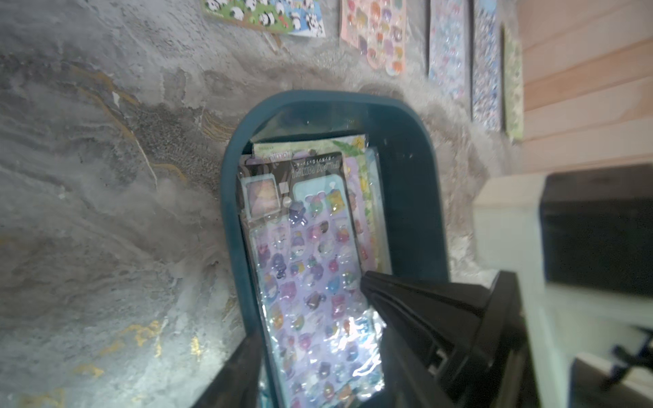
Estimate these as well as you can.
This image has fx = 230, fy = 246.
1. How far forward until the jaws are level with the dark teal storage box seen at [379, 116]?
Around 10.9 centimeters forward.
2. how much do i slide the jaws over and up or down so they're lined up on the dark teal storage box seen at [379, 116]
Move 4.1 centimeters right and 6.9 centimeters up to align with the dark teal storage box seen at [379, 116].
